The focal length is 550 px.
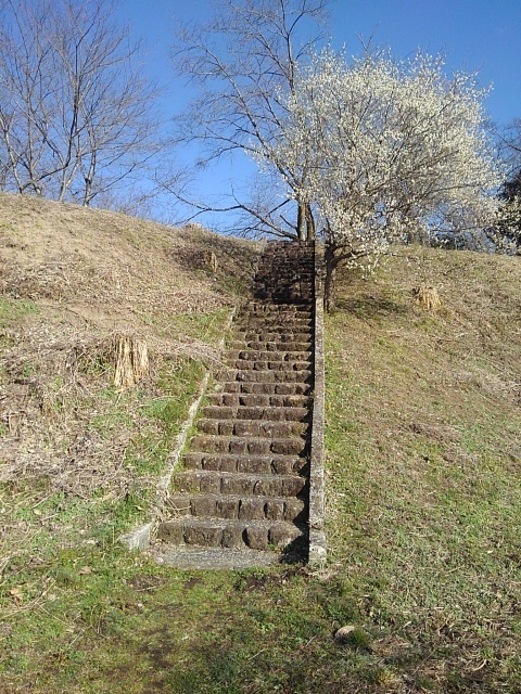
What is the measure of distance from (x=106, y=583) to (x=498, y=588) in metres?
3.61

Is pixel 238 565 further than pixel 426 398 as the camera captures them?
No

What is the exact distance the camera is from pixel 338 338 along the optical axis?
12.0 m

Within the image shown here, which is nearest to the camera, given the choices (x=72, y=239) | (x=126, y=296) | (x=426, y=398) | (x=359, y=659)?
(x=359, y=659)

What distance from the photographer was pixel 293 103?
46.5 feet

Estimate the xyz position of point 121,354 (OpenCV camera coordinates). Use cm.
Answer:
(-208, 10, 818)

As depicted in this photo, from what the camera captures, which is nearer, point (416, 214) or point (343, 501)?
point (343, 501)

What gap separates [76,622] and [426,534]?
3681mm

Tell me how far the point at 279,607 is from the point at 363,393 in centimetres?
520

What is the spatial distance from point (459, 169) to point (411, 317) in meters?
3.92

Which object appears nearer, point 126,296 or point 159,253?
point 126,296

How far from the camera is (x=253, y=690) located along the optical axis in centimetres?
373

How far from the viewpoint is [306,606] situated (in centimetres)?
488

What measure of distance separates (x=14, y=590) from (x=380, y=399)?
644 cm

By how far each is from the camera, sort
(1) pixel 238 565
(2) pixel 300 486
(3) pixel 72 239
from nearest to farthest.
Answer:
(1) pixel 238 565 → (2) pixel 300 486 → (3) pixel 72 239

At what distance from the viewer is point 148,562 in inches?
225

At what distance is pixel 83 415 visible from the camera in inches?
286

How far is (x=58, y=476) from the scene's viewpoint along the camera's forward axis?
607 centimetres

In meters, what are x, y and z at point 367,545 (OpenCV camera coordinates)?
(1.14, 2.12, 5.86)

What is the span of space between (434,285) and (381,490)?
33.0 feet

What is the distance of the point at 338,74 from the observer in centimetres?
1353

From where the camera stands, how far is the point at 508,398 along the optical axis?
10570 millimetres

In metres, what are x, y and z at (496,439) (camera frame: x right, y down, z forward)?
(3.76, 1.48, 8.75)
